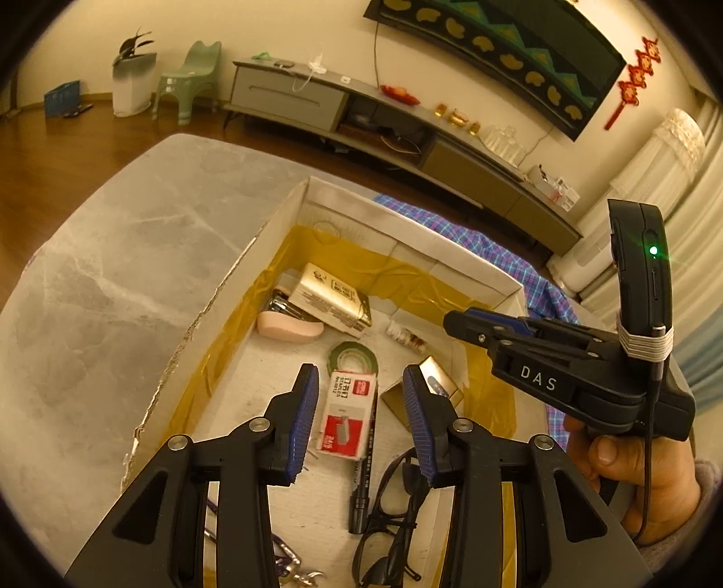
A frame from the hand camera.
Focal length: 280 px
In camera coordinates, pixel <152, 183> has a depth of 30 centimeters.
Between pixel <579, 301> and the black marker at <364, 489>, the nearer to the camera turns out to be the black marker at <364, 489>.
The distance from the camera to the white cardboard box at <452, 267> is 23 centimeters.
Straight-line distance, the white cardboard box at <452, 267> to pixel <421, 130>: 151 centimeters.
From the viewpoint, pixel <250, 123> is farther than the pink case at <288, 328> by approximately 116 centimeters.
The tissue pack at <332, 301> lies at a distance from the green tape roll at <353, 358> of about 6 centimeters.
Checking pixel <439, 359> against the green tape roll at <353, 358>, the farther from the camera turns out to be pixel <439, 359>.
